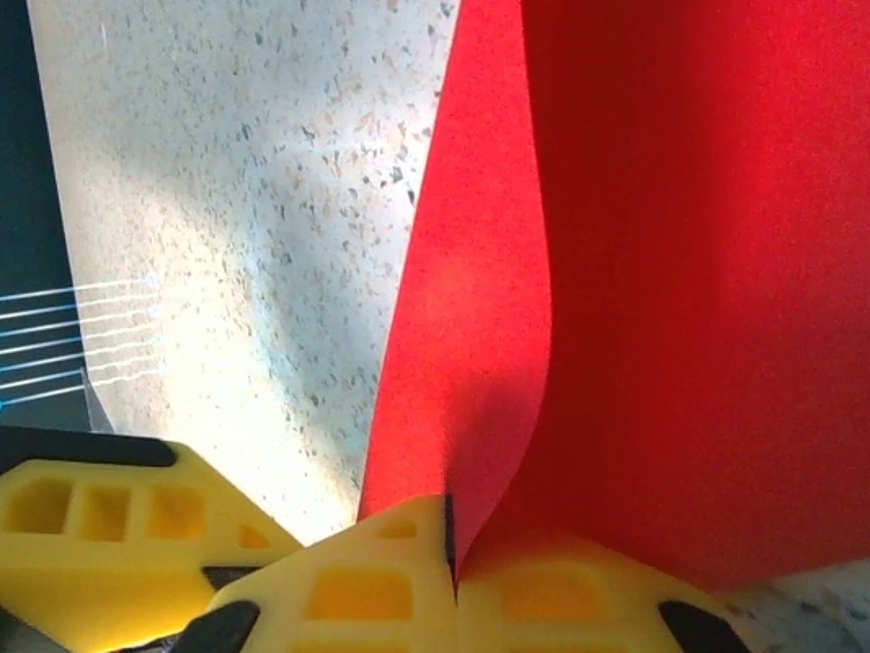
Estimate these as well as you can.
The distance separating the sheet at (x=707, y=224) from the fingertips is 6 cm.
